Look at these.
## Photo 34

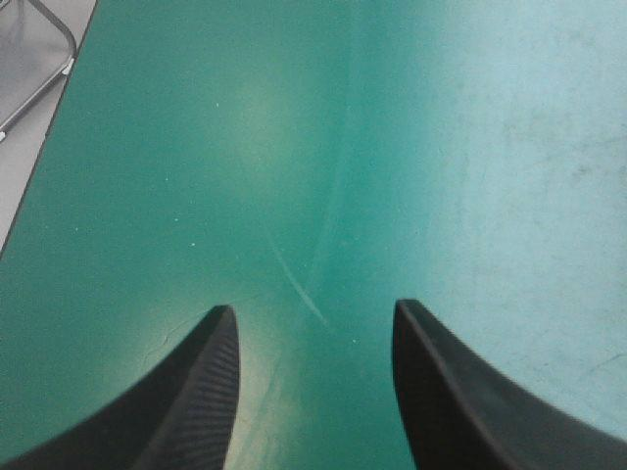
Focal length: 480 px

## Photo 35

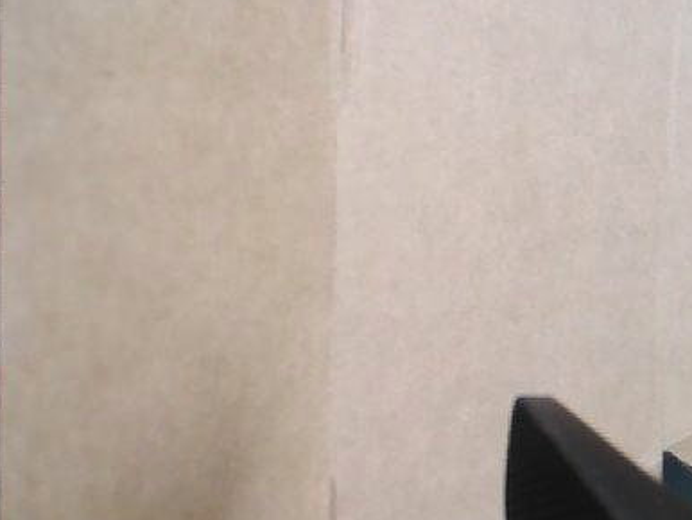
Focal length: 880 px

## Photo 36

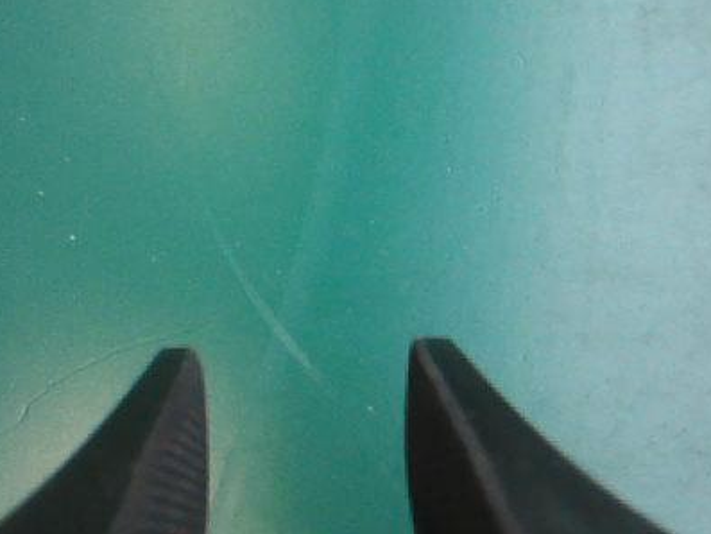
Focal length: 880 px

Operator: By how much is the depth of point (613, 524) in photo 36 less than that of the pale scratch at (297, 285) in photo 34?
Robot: 18.0 centimeters
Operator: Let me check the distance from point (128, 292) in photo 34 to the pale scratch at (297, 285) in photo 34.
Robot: approx. 9.8 centimeters
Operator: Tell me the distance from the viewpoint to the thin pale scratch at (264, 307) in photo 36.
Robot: approx. 26.0 centimeters
